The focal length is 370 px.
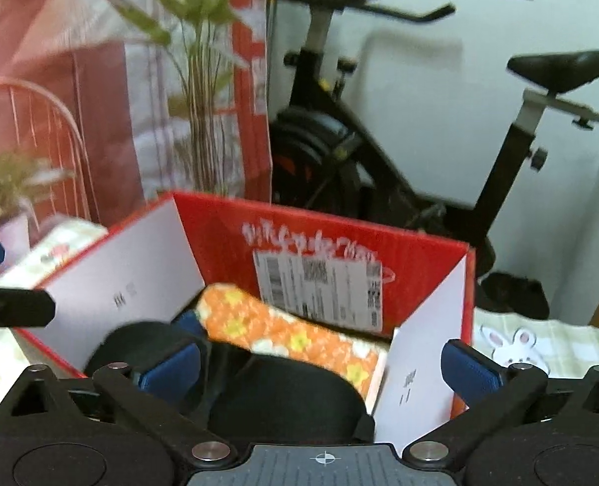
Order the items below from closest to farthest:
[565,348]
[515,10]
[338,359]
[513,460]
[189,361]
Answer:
[513,460] < [189,361] < [338,359] < [565,348] < [515,10]

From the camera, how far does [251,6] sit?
2.573ft

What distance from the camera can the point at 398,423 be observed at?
20.4cm

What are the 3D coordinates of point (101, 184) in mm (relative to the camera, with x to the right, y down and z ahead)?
(-400, -119, 667)

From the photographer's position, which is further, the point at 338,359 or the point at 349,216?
the point at 349,216

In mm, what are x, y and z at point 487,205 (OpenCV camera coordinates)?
(452, -95, 815)

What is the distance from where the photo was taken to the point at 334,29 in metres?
1.15

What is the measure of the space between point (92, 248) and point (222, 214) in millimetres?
136

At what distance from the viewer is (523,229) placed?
3.392ft

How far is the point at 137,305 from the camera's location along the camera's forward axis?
340 millimetres

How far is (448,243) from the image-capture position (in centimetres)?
29.1

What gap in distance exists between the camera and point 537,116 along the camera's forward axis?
660 millimetres

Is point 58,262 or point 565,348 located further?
point 58,262

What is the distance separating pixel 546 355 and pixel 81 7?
2.893 ft

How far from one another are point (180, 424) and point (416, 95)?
47.45 inches

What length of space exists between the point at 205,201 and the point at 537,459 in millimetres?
364

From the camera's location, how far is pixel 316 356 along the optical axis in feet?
0.92

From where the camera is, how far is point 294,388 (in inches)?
9.80

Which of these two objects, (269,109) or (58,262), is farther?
(269,109)

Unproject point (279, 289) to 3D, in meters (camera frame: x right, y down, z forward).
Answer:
(-0.020, 0.048, 0.383)

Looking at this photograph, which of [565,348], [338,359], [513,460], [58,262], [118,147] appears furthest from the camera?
[118,147]

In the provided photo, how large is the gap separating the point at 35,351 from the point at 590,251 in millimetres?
1090

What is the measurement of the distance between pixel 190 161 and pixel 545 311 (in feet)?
3.64
